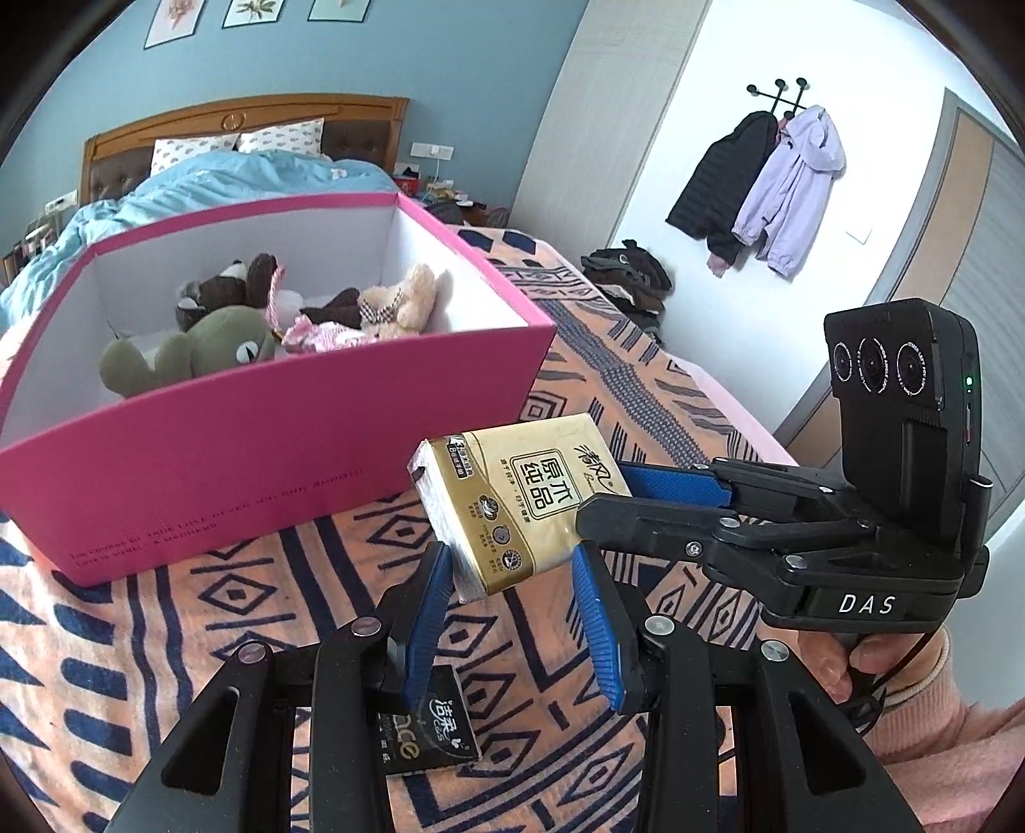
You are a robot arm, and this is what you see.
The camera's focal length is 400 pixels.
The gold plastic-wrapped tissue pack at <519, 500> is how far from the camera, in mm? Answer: 122 millimetres
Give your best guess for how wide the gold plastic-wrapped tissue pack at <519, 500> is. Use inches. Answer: 1.9 inches
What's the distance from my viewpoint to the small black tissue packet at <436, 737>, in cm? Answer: 12.1 centimetres
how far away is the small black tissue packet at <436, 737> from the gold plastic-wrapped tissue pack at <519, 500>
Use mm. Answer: 100 millimetres
